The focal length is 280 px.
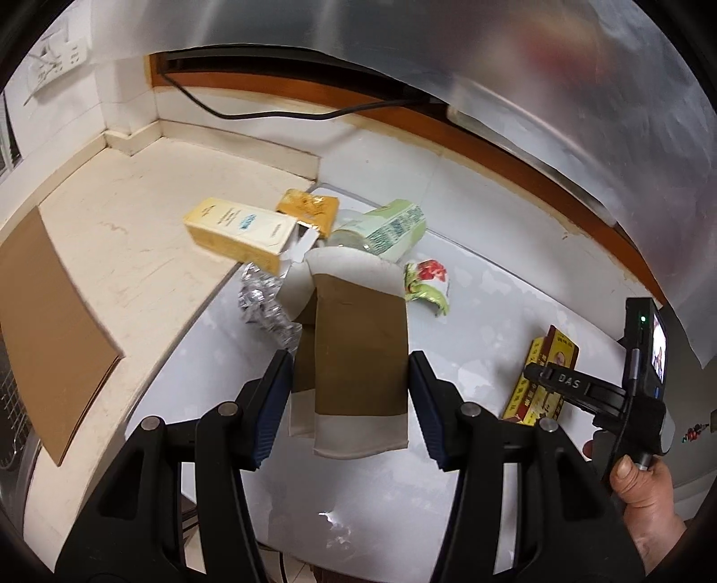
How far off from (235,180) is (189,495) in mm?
389

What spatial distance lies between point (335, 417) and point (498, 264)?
1.112 ft

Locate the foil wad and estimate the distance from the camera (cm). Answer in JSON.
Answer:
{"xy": [265, 305], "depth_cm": 20.3}

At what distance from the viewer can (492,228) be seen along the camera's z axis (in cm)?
31.4

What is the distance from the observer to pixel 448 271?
0.327m

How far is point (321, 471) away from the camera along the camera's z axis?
18.5cm

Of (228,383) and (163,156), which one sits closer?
(228,383)

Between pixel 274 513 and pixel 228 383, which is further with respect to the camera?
pixel 228 383

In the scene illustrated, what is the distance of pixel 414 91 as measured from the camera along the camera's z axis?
24.8 cm

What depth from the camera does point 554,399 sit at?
215 mm

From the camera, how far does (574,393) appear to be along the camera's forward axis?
147 mm

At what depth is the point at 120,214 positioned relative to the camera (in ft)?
0.955

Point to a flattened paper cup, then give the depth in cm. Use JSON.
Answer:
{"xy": [356, 358], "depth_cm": 9.7}

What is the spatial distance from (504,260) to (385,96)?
259mm

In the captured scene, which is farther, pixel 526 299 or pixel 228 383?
pixel 526 299

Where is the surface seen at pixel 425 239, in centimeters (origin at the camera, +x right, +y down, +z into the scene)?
(9.5, -5.8, 35.2)

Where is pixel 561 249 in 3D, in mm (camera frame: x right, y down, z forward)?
(272, -45, 284)

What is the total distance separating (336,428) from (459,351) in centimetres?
21.5

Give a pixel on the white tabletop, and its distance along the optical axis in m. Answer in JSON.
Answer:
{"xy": [483, 287], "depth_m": 0.324}

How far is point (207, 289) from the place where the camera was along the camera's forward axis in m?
0.255
